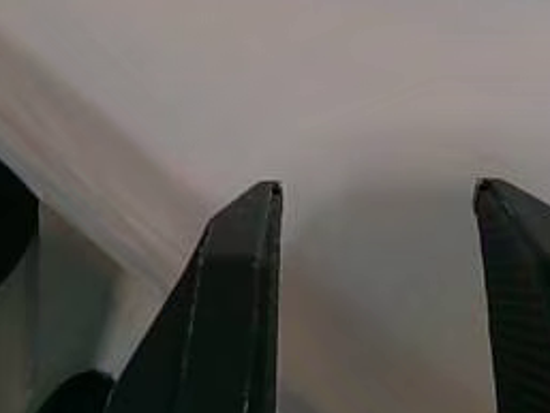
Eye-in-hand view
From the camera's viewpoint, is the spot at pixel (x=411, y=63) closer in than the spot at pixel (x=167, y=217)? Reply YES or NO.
YES.
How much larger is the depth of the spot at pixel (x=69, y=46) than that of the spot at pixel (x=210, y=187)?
~3.3 cm.
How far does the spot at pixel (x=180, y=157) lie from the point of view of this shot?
~20.5 cm.
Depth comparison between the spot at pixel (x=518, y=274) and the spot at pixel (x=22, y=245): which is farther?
The spot at pixel (x=22, y=245).
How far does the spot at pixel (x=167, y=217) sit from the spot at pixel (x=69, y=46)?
~5.8 cm.
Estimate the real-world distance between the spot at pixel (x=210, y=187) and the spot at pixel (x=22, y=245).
~23.3 cm.
